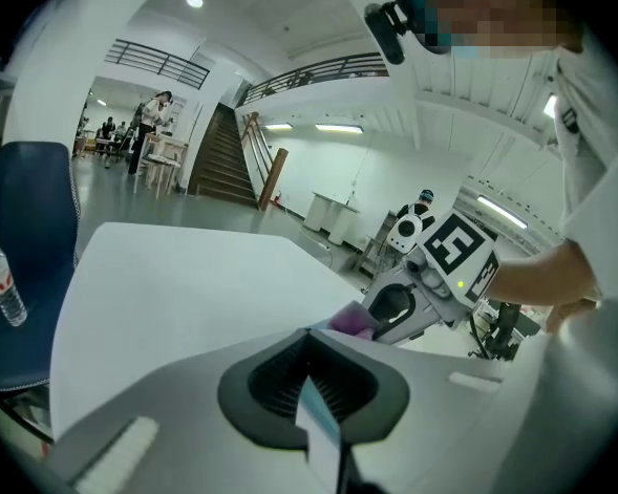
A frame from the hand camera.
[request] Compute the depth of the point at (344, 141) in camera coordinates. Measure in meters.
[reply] 3.36
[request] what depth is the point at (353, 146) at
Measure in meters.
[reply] 3.25
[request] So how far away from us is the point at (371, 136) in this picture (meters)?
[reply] 2.99
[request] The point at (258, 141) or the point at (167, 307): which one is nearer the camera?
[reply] point at (167, 307)
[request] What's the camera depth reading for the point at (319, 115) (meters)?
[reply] 3.29
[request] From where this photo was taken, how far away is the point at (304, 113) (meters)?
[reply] 3.36
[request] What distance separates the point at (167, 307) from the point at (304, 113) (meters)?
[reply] 4.75
